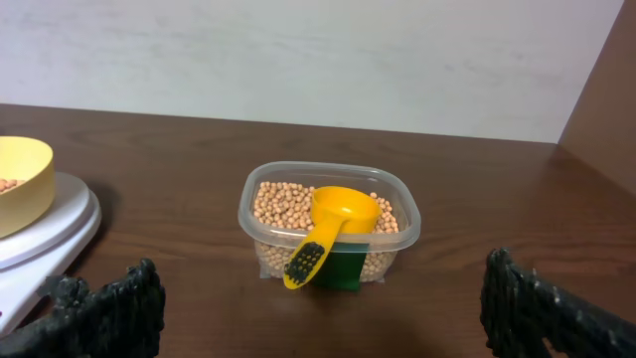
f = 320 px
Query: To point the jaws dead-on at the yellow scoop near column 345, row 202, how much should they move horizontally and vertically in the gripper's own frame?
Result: right by 28 mm, then down by 83 mm
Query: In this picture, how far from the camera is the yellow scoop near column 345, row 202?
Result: about 318 mm
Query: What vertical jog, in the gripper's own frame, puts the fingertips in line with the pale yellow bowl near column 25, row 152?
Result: down by 36 mm
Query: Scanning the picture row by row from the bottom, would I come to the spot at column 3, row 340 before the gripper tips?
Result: yes
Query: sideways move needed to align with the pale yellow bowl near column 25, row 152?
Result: left by 283 mm
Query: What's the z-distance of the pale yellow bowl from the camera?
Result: about 311 mm
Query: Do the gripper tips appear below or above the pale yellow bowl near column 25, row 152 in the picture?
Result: below
